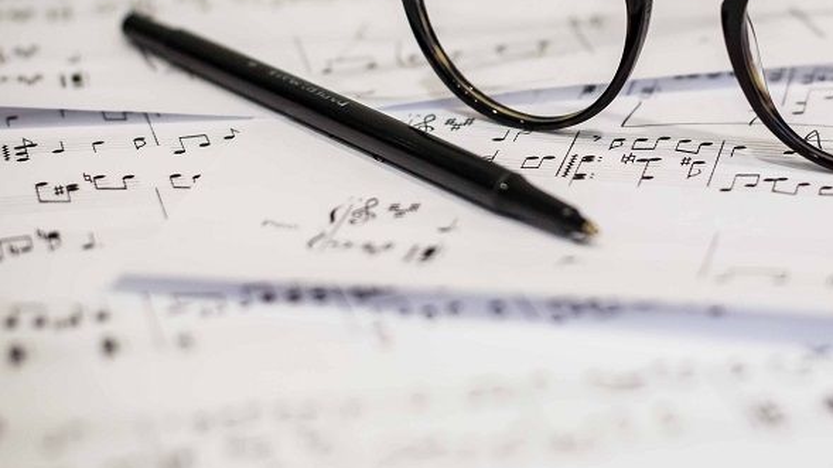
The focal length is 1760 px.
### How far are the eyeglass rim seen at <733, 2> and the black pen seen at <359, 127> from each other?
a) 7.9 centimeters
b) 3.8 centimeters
a

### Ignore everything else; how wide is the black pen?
0.8 centimeters

